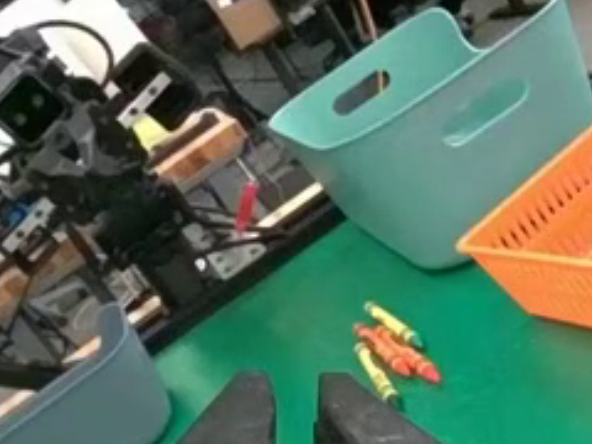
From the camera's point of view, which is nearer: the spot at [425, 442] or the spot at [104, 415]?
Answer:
the spot at [425, 442]
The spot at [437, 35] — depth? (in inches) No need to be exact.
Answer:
about 29 inches
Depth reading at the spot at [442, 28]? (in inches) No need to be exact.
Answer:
about 29 inches
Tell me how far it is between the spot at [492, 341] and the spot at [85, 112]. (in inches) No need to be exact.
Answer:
about 13 inches
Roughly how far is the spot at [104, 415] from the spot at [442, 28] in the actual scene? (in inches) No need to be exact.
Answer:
about 17 inches
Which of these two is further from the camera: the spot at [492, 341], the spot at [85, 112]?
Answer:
the spot at [85, 112]
